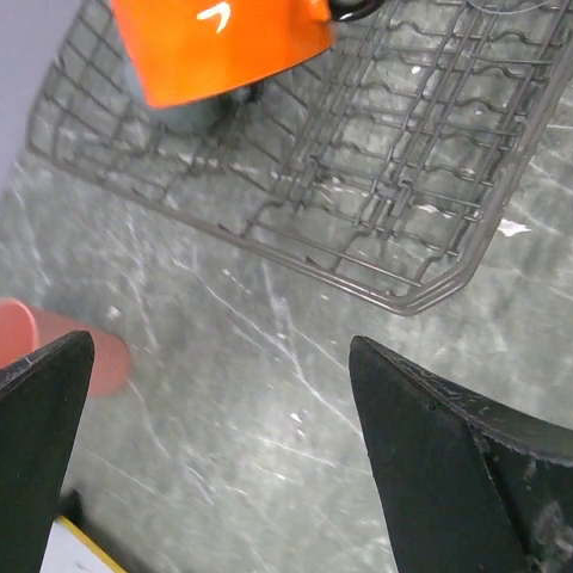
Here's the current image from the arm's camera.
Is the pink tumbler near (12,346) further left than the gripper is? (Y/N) Y.
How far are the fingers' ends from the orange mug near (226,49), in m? Approximately 0.111 m.
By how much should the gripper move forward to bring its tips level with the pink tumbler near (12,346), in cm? Approximately 14.9 cm.
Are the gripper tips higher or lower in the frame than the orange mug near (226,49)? Lower.
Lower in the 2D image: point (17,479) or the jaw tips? Point (17,479).
